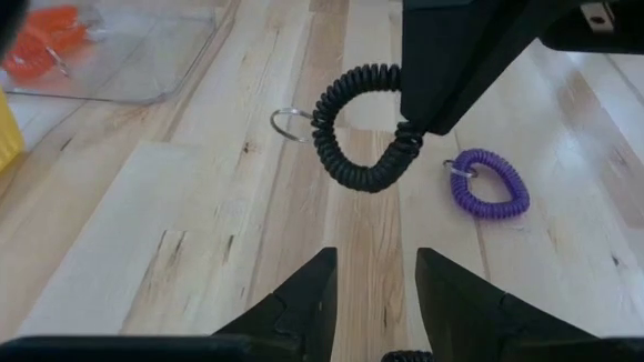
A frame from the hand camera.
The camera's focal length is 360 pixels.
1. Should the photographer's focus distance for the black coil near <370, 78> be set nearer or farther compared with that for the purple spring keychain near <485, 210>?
Nearer.
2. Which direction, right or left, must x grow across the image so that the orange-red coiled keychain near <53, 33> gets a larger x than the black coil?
Left.
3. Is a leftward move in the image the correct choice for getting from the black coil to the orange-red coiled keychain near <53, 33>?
Yes.
